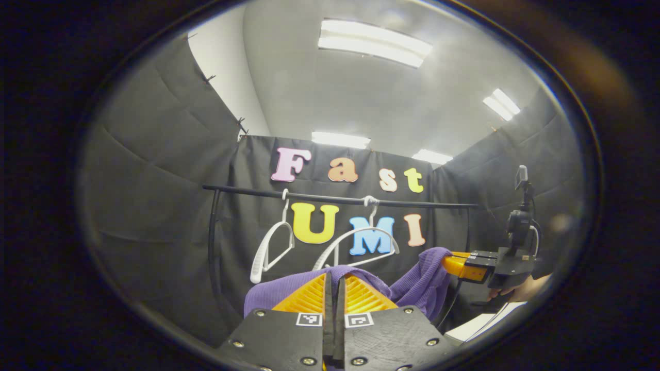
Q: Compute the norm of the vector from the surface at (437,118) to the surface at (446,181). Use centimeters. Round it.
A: Roughly 166 cm
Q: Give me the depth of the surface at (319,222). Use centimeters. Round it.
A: Roughly 107 cm
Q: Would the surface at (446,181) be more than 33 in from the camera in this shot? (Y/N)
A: Y
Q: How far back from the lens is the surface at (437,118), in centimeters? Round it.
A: Roughly 201 cm
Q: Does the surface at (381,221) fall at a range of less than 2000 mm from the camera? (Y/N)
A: Y
